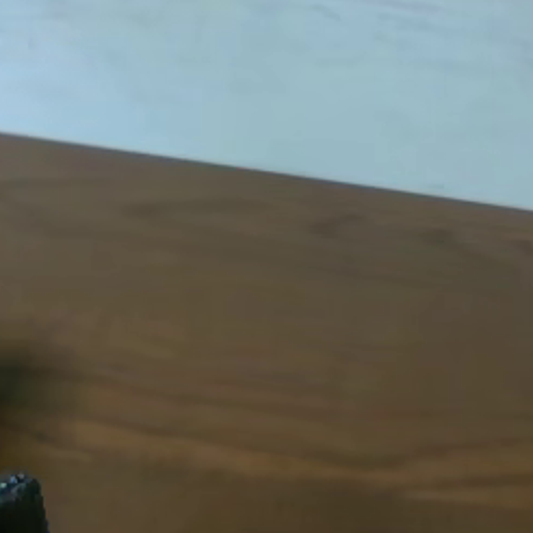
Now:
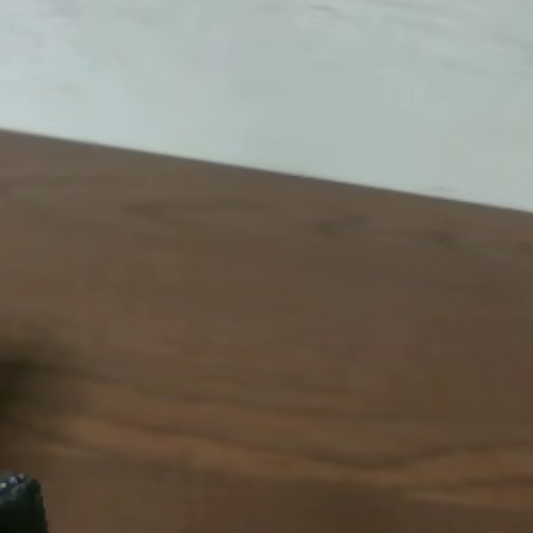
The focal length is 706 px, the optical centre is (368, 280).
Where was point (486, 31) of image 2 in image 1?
[481, 29]
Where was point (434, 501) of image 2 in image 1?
[432, 500]
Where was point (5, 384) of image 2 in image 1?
[2, 387]
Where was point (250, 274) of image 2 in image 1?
[247, 274]
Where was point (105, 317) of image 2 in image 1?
[101, 319]
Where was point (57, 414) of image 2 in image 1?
[54, 417]
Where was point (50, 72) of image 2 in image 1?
[45, 74]
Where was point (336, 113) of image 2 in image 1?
[332, 113]
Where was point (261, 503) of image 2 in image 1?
[259, 504]
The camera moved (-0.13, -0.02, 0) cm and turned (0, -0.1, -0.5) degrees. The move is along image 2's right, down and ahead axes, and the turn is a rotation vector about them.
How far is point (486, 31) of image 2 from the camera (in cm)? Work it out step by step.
Match in image 1: (481, 29)
Lens distortion: small
Without the rotation = (481, 29) rotated by (0, 0.1, 0.5) degrees = (484, 30)
Shift in x = 484 - 486 = -2 px, too small to triangulate
Estimated depth ~ 55.2 cm
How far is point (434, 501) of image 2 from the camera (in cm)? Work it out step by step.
Match in image 1: (432, 500)
Lens distortion: small
Without the rotation = (432, 500) rotated by (0, 0.1, 0.5) degrees = (431, 501)
Shift in x = 431 - 434 = -3 px, too small to triangulate
Estimated depth ~ 32.5 cm
